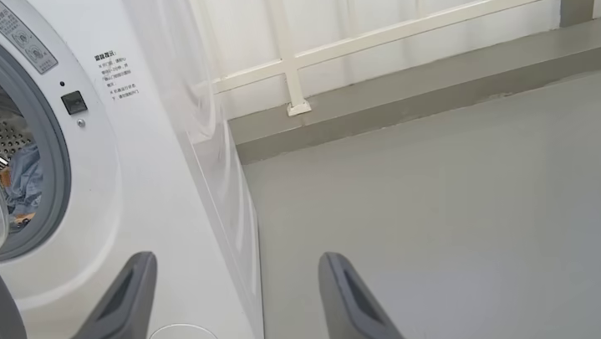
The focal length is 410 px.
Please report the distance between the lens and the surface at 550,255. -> 662 millimetres
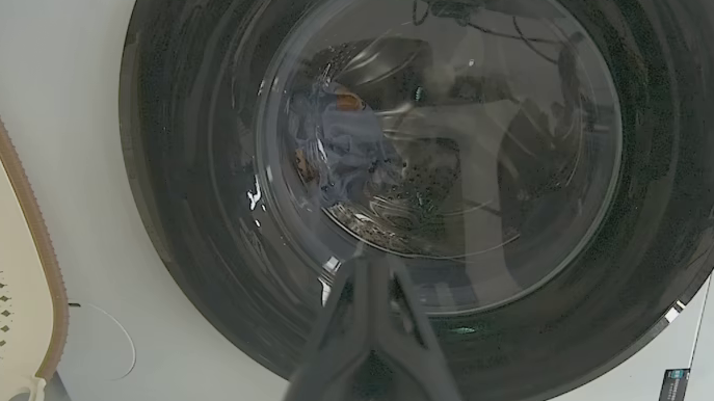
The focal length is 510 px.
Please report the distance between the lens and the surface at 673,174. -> 335 millimetres
